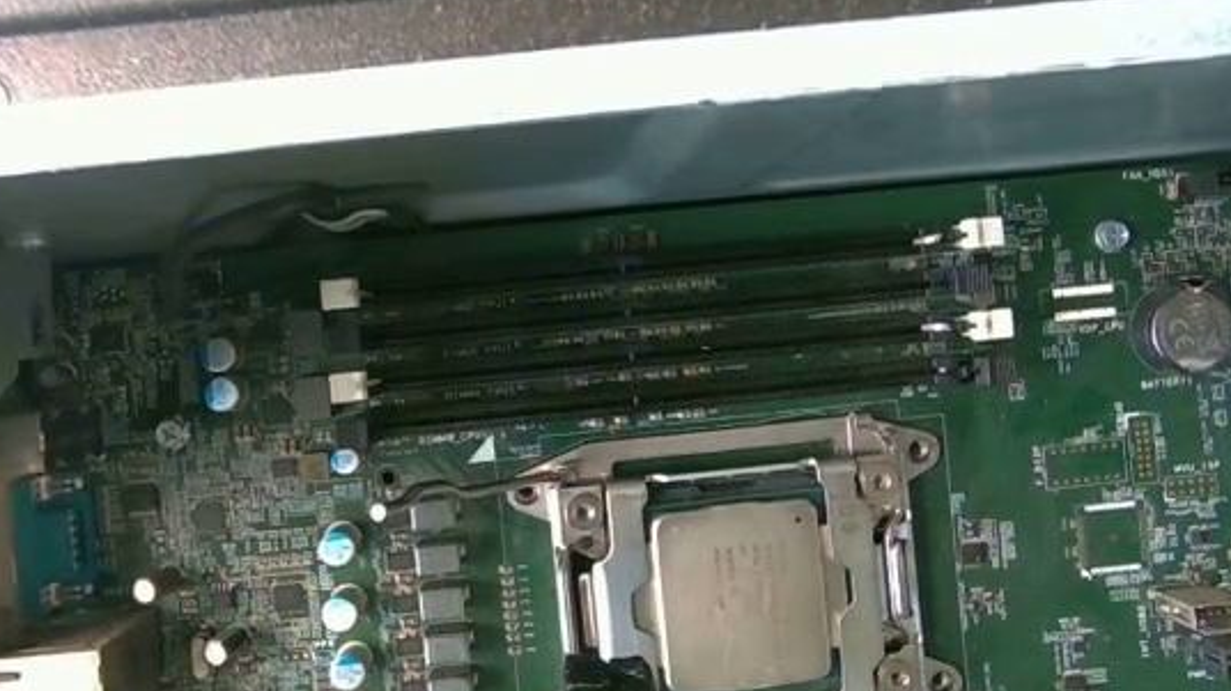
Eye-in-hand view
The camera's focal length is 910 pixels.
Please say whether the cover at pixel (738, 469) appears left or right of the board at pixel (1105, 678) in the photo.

Left

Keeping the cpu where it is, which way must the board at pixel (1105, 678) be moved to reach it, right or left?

Left

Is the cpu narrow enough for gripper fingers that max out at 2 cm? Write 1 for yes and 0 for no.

0

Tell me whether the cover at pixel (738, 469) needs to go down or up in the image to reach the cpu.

Down

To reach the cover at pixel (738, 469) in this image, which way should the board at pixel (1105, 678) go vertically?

Up

